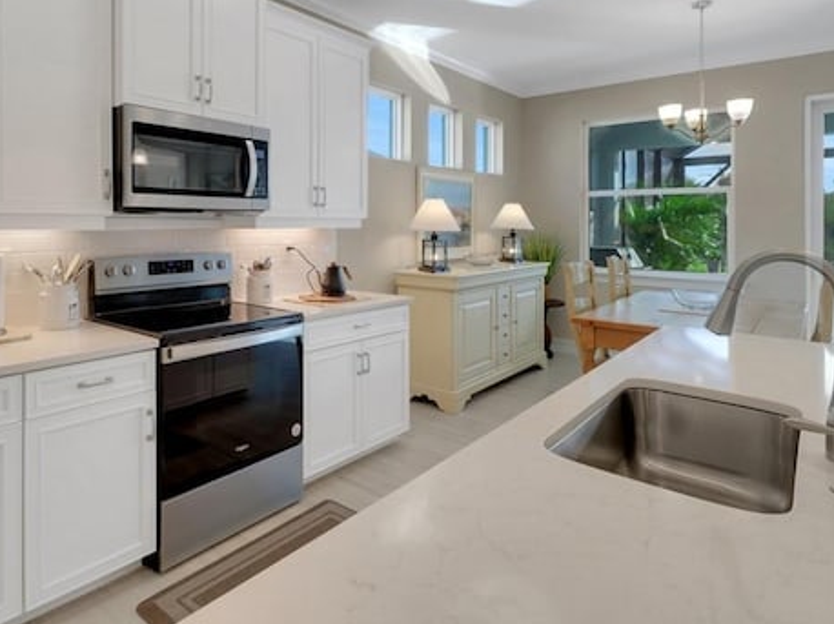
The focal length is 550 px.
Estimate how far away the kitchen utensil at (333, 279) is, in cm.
313.5
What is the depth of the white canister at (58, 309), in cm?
217.8
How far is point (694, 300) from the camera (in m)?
3.506
